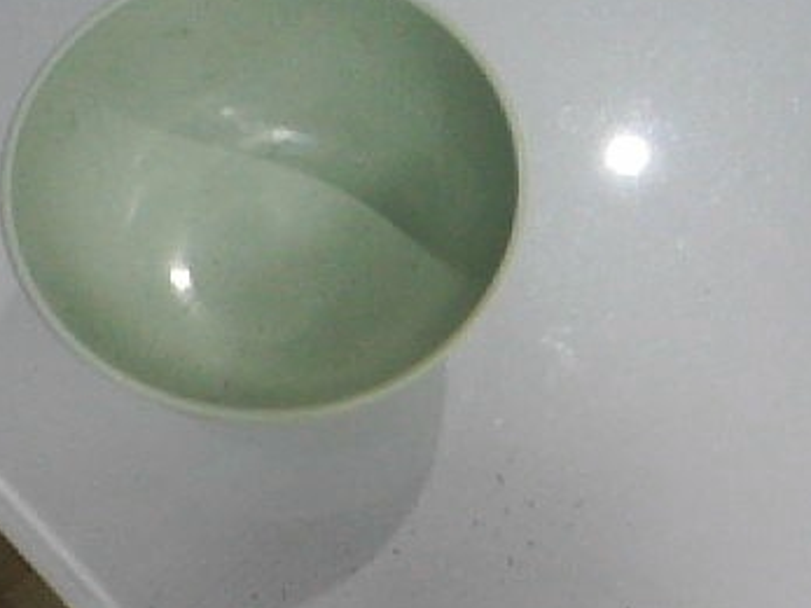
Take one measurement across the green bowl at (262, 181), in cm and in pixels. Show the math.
Physical size ≈ 13.0 cm
Edges: (3, 188), (517, 188)
Size in the image = 517 − 3 = 514 px
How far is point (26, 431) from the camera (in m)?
0.336
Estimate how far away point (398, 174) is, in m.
0.339
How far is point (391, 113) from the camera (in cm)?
33.0
